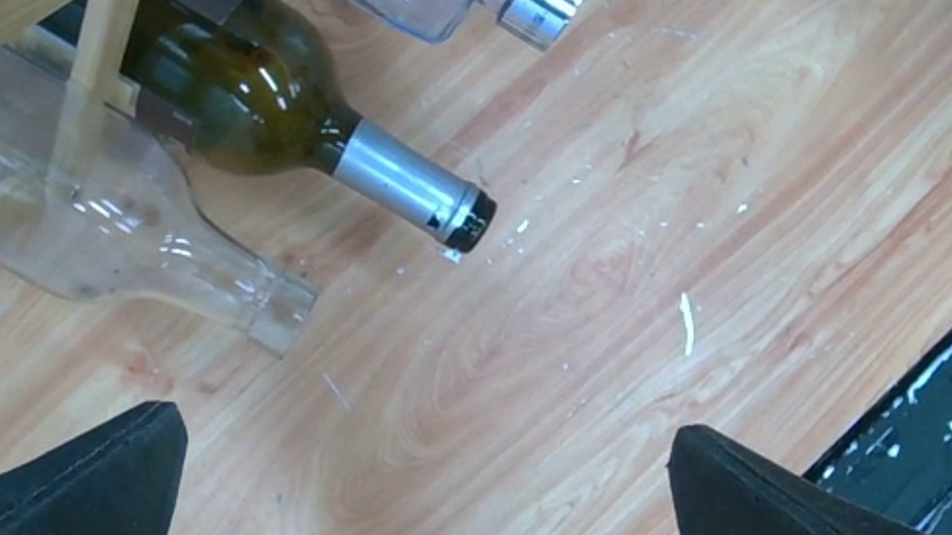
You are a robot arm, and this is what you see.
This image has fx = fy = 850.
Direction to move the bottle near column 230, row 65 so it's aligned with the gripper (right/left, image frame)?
right
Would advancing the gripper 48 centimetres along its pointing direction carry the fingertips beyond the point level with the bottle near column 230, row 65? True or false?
true
